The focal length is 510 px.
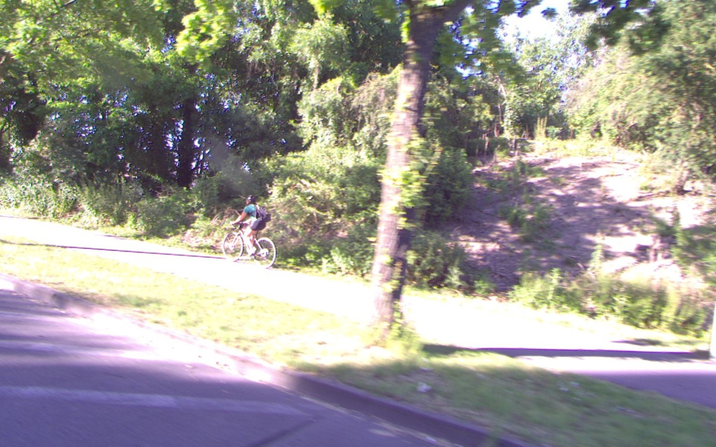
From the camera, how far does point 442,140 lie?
59.0ft

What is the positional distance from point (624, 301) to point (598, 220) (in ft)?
14.0

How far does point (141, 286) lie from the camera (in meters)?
8.40

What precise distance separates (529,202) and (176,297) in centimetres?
1105

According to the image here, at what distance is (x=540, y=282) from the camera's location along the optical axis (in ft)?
36.3

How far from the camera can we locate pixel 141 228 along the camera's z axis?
54.4 feet

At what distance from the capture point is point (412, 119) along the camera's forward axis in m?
5.90

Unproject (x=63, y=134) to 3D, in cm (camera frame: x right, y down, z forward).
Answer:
(-1160, -338, 1984)

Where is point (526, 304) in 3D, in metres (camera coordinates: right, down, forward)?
(3.56, 1.66, 10.94)

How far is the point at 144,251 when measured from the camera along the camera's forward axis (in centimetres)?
1280

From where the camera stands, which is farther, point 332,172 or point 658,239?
point 332,172

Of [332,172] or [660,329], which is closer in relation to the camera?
[660,329]

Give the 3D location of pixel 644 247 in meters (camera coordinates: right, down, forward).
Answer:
(7.24, 0.59, 13.23)

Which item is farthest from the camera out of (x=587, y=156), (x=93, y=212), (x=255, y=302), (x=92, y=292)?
(x=587, y=156)

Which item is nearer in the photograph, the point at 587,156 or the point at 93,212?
the point at 93,212

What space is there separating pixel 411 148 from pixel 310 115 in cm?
1284

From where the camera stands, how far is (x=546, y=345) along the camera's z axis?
7607mm

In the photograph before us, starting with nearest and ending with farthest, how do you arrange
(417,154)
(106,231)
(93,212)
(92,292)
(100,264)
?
(417,154)
(92,292)
(100,264)
(106,231)
(93,212)

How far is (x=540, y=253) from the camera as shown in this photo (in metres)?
13.6

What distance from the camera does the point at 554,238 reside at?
14061mm

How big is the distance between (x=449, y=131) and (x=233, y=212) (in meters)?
7.99

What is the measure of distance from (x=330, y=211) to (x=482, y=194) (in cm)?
487

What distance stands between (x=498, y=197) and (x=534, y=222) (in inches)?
65.4
